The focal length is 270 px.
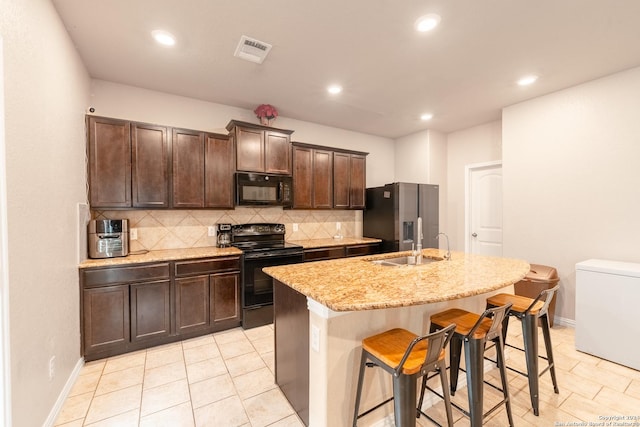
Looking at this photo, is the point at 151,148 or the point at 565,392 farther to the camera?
the point at 151,148

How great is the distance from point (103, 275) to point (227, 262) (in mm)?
1126

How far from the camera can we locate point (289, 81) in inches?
121

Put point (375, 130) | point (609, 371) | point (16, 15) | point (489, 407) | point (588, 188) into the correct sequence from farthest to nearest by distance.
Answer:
1. point (375, 130)
2. point (588, 188)
3. point (609, 371)
4. point (489, 407)
5. point (16, 15)

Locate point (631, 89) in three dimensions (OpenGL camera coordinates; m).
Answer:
(3.20, 1.27, -2.79)

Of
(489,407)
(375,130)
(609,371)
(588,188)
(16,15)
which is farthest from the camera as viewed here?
(375,130)

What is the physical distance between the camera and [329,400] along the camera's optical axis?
154 cm

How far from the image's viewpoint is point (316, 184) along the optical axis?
4.21m

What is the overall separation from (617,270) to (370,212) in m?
2.97

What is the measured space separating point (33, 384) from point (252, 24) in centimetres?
278

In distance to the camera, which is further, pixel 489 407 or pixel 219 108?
pixel 219 108

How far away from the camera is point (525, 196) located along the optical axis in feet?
11.8

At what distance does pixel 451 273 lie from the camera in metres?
1.91

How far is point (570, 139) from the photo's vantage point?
320cm

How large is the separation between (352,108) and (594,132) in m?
2.79

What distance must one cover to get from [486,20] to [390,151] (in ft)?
11.1

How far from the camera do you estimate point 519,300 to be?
2.10 m

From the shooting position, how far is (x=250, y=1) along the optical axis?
6.26 feet

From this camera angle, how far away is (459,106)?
3.75 meters

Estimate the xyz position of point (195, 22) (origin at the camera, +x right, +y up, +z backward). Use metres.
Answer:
(-0.97, 1.49, -2.12)

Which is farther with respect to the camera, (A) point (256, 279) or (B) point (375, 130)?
(B) point (375, 130)

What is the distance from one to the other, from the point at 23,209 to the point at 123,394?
1.54 metres

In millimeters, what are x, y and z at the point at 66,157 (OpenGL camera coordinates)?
(-2011, 444, -2158)
